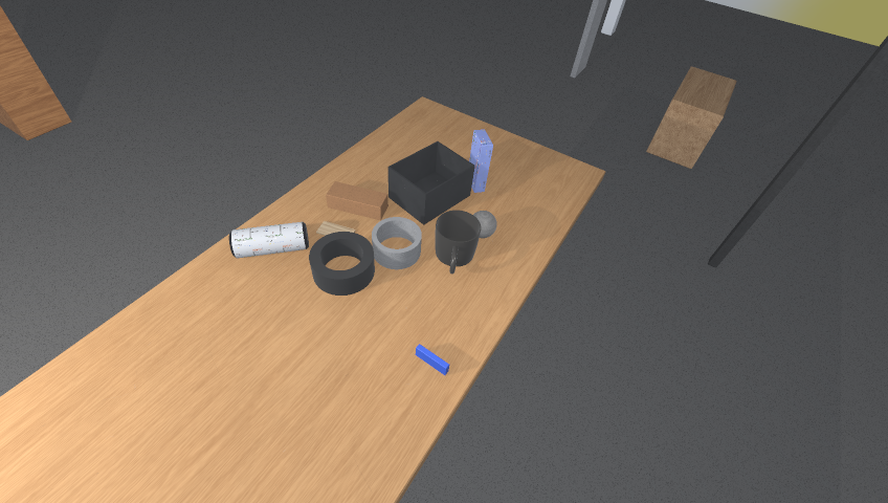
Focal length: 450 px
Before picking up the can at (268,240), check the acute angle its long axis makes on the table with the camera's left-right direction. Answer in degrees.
roughly 14 deg
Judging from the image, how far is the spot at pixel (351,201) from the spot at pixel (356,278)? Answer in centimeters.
roughly 21 cm
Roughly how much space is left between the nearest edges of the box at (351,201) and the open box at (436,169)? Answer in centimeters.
roughly 2 cm
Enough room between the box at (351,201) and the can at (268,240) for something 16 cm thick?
no
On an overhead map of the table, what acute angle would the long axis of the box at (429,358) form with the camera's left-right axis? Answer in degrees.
roughly 35 deg
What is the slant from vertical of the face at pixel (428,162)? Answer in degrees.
roughly 0 deg
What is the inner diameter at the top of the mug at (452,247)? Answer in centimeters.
roughly 8 cm
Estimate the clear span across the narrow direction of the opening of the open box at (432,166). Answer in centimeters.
roughly 11 cm
